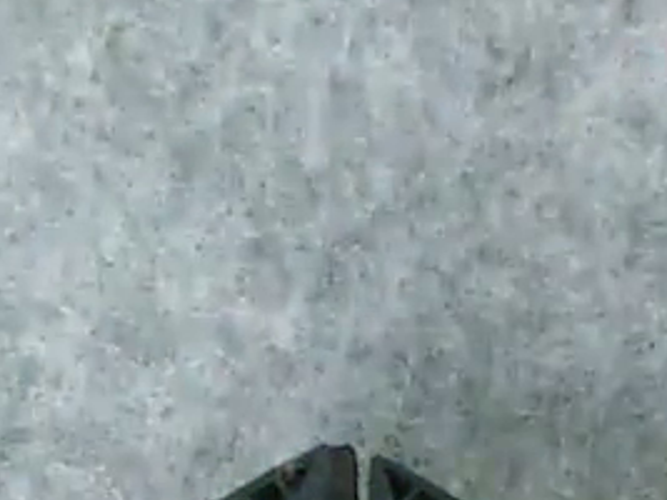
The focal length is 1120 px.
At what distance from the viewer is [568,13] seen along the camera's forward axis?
0.456 ft

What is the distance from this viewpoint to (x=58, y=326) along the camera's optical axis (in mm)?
142

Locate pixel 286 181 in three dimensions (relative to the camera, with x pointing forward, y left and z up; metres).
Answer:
(0.140, 0.006, 0.008)

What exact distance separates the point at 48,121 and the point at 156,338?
0.030 meters

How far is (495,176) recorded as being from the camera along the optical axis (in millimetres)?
138

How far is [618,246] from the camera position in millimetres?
135

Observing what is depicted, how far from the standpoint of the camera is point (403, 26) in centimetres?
14.1

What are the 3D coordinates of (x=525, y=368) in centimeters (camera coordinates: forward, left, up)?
(13.5, -2.3, -1.4)

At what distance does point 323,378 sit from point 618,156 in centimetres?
4.5

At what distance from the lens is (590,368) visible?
0.134 meters

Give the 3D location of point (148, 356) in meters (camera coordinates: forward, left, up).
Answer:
(0.140, 0.022, -0.013)

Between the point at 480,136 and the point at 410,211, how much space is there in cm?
1.3

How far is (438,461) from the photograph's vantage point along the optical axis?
0.135 m

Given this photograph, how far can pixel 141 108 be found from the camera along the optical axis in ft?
0.471

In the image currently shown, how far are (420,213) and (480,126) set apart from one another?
0.013m

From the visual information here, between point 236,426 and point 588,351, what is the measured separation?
0.044m

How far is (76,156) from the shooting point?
14.4 centimetres
